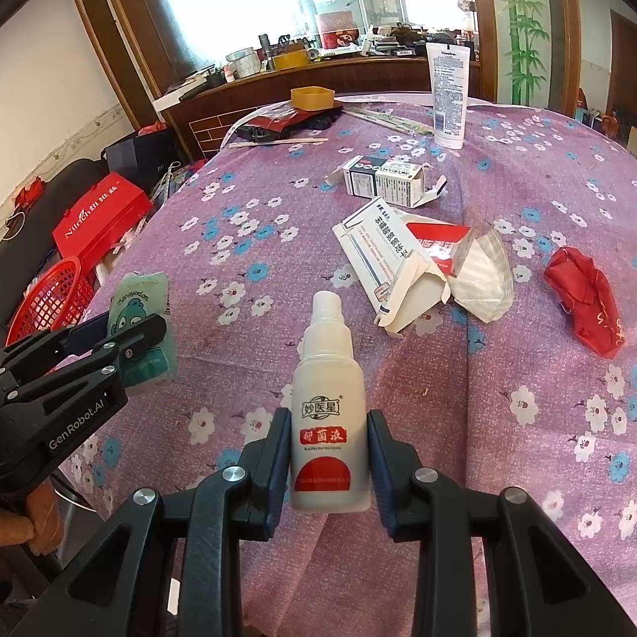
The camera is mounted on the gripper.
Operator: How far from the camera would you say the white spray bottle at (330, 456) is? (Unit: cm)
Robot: 9.8 centimetres.
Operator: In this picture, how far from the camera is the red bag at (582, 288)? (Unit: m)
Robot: 0.158 metres.
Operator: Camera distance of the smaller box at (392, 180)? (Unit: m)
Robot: 0.257 metres.
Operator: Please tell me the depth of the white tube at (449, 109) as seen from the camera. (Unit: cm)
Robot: 28.8 centimetres.
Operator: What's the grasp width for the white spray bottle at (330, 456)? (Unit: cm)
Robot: 2.8 centimetres.
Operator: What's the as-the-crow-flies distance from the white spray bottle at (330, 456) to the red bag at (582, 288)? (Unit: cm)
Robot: 21.1 centimetres.
